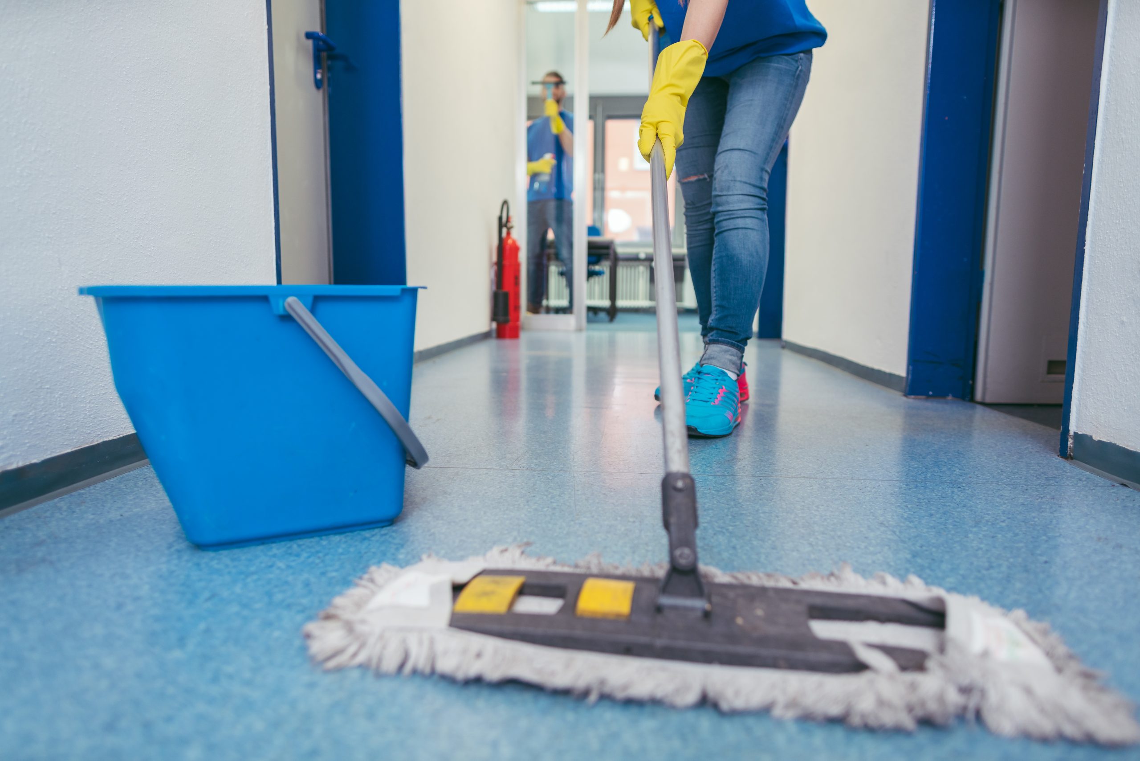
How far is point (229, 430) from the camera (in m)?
0.651
